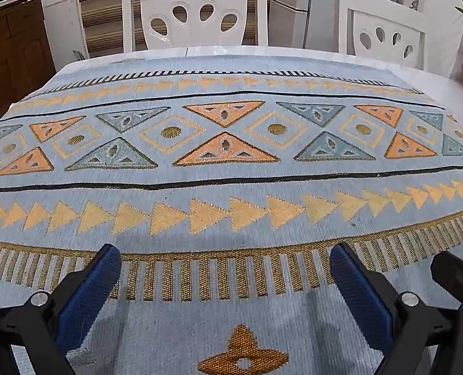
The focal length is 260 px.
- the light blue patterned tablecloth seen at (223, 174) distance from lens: 0.194m
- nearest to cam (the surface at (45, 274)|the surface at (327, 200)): the surface at (45, 274)
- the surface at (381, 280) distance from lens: 0.079m
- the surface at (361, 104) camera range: 0.276m
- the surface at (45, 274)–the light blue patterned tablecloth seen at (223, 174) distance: 0.147m
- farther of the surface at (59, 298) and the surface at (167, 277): the surface at (167, 277)
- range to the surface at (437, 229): 0.160m
